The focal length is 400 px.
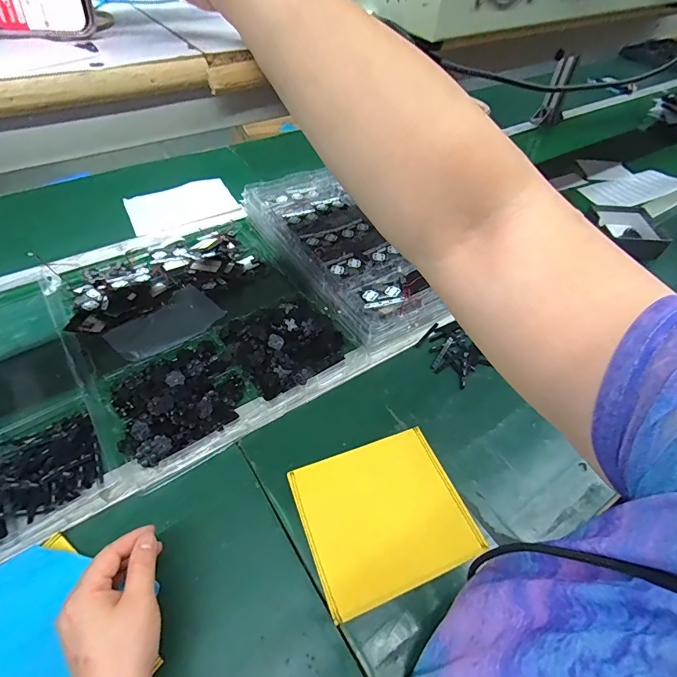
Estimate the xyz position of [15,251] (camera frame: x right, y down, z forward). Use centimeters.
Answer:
(-65.7, -17.8, 82.0)

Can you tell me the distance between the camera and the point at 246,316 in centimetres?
61.0

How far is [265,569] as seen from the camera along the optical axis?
401mm

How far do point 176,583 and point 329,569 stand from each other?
0.149 metres

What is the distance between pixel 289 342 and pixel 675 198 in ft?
3.342

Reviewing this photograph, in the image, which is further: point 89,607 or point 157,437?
point 157,437

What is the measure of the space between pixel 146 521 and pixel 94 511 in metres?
0.059

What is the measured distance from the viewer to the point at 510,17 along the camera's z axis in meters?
0.326

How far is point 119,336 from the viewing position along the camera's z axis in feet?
1.895

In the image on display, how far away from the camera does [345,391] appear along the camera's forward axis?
543mm

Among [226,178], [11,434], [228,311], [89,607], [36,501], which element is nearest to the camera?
[89,607]

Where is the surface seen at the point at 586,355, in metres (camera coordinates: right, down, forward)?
(0.127, 0.008, 0.207)

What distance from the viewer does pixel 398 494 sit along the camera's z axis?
44.8cm

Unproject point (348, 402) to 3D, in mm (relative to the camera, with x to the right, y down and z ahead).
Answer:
(13, 85, 532)

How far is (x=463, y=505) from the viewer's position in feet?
1.460

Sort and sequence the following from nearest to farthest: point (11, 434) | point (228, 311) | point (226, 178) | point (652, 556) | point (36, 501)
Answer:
point (652, 556) → point (36, 501) → point (11, 434) → point (228, 311) → point (226, 178)

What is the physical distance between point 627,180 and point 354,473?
3.327 feet

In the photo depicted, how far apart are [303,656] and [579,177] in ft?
3.749

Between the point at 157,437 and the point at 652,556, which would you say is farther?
the point at 157,437

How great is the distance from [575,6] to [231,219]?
0.608 meters

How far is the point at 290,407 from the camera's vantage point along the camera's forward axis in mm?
521

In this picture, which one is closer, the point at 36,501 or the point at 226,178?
the point at 36,501

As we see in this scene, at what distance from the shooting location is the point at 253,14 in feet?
0.792
